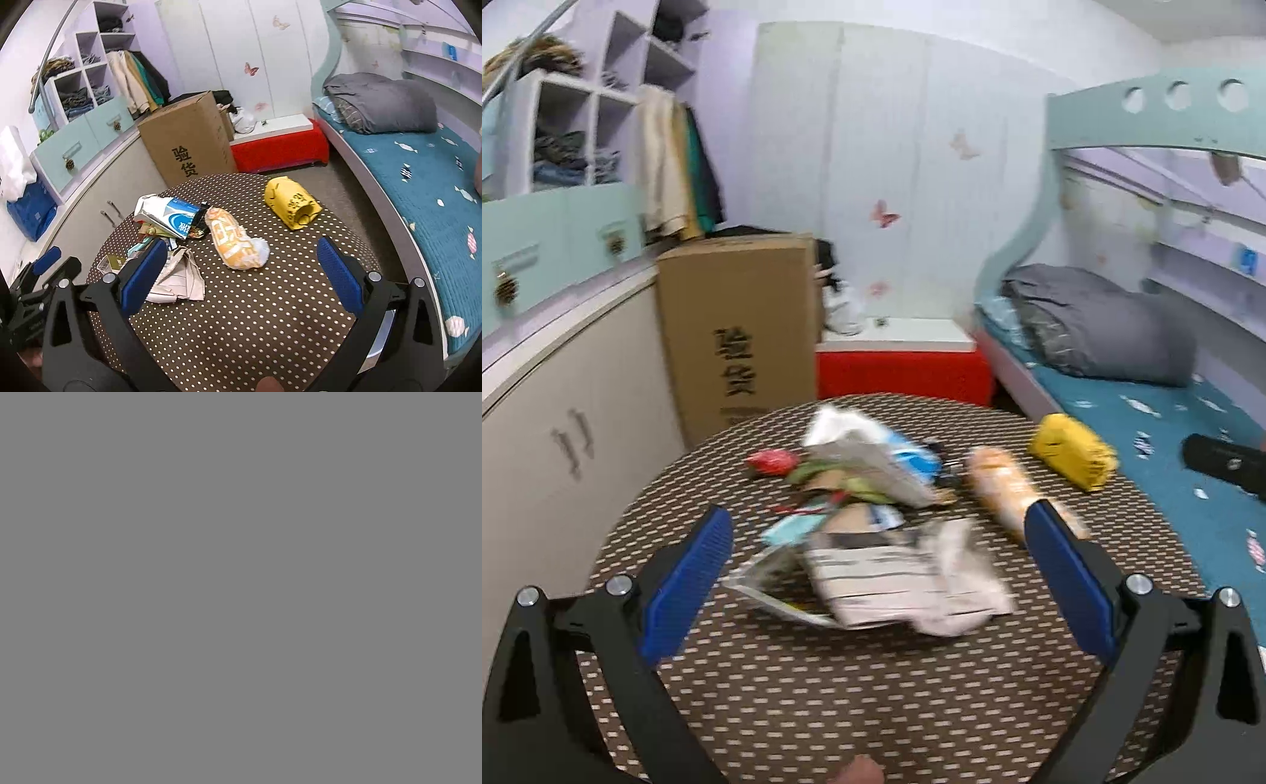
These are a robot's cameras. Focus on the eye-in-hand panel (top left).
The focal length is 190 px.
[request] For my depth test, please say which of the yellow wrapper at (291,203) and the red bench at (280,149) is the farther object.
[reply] the red bench
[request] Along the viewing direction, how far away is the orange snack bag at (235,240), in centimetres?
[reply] roughly 26.4 centimeters
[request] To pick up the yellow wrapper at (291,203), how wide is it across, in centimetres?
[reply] roughly 6.5 centimeters
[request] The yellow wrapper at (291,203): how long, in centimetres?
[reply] roughly 10.4 centimeters
